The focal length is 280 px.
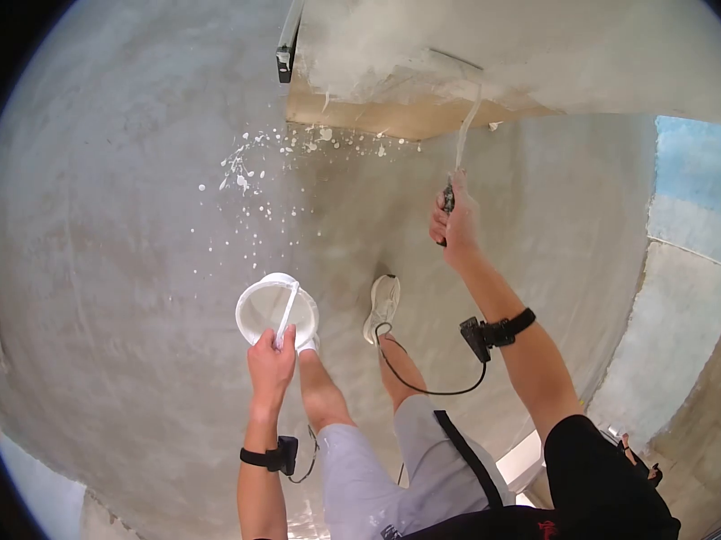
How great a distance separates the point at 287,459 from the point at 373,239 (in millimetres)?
814

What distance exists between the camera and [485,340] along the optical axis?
36.9cm

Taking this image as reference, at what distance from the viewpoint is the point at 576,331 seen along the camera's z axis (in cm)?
176.7

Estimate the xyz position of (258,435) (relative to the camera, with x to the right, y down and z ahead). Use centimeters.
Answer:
(-16.2, 24.5, 34.3)

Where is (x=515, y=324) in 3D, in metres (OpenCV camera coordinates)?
(0.209, 0.073, 0.328)

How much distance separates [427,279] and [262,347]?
85.2 cm

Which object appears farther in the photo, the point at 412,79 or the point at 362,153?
the point at 362,153

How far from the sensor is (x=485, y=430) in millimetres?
1660

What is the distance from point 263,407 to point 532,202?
4.770 feet

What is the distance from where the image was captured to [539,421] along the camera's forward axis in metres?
0.280

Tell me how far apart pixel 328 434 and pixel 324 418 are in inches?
2.31

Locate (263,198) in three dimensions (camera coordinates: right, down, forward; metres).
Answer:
(-0.331, -0.242, 0.881)

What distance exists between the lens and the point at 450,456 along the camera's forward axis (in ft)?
1.503

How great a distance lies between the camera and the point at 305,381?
0.788m

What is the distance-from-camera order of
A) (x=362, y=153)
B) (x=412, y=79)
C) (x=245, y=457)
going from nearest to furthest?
1. (x=245, y=457)
2. (x=412, y=79)
3. (x=362, y=153)

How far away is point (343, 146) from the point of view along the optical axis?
0.889m

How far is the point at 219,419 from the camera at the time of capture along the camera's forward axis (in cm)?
106.2

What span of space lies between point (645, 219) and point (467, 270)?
3405 mm

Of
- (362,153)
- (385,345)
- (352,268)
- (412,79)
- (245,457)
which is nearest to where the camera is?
(245,457)

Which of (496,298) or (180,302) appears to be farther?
(180,302)

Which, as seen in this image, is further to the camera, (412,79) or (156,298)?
(156,298)

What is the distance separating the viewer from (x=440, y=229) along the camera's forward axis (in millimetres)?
395

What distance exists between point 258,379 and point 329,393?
1.248 feet
